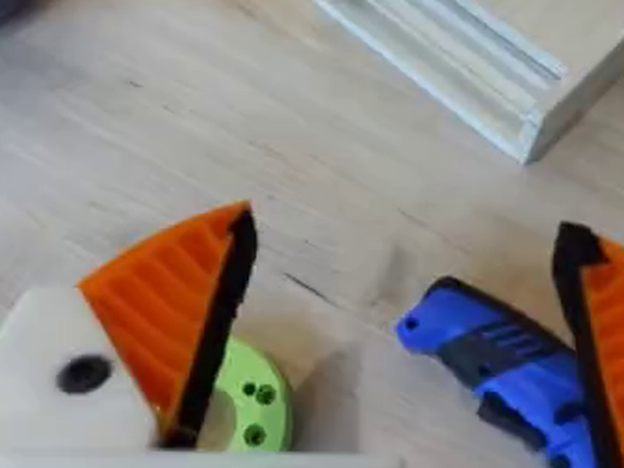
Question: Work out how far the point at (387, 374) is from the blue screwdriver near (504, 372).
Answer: Approximately 7 cm.

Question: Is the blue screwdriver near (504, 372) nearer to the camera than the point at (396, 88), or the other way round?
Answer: The blue screwdriver near (504, 372).

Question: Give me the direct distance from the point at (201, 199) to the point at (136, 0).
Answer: Approximately 16 cm.

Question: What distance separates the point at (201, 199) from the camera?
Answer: Approximately 40 cm.

